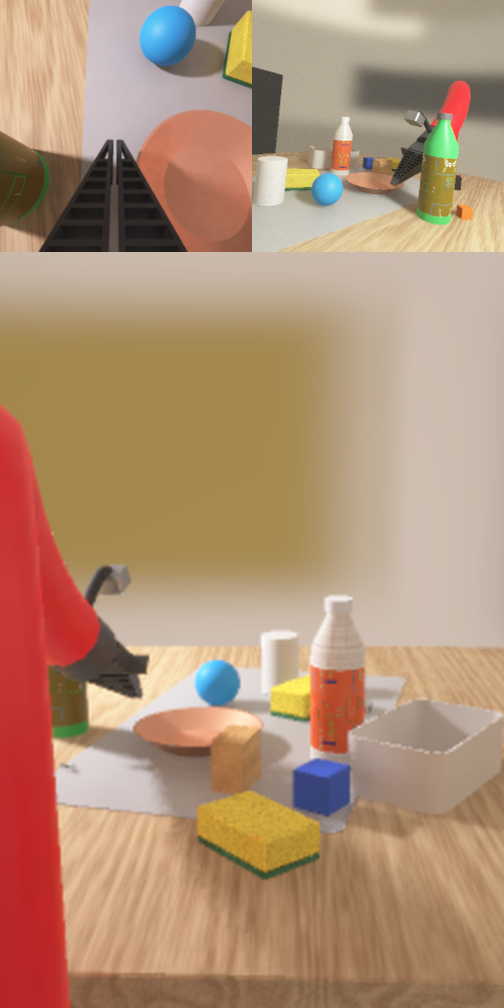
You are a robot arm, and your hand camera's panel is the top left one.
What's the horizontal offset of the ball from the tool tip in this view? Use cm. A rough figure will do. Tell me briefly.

Probably 5 cm right.

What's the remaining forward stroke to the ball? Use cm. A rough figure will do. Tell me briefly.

8 cm more.

